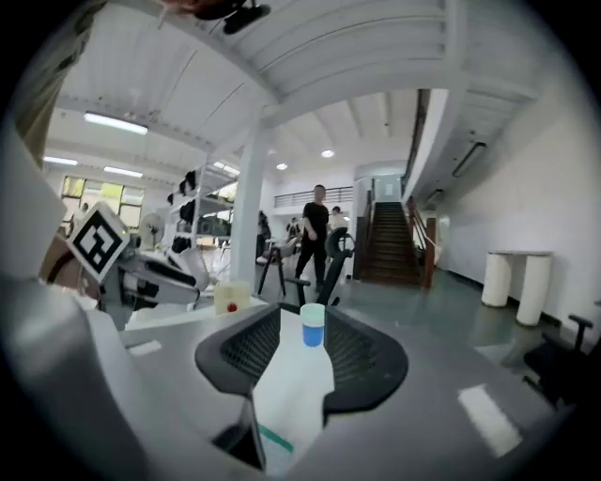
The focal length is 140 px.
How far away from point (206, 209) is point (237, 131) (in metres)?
1.430

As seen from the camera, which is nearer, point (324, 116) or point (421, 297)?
point (421, 297)

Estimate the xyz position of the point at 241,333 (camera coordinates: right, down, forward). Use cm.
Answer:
(-3.1, 4.8, 5.9)

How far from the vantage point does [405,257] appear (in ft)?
8.838

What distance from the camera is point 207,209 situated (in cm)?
161.8

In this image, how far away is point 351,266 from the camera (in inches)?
107.95

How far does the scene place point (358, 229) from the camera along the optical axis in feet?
8.852

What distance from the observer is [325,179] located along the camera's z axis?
571.4cm

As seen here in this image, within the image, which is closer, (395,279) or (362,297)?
(362,297)

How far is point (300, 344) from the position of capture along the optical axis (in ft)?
1.053

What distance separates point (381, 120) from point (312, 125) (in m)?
1.927

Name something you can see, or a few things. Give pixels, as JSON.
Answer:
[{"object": "teal strip", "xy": [274, 438]}]

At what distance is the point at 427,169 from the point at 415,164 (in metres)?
0.507

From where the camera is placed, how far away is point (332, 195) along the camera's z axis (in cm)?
562.1

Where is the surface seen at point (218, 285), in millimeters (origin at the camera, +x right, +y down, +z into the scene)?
(-297, 165, 426)

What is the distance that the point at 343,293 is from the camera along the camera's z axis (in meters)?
2.052

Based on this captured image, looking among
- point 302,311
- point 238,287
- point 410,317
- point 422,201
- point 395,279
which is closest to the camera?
point 302,311

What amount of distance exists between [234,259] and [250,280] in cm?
32.6
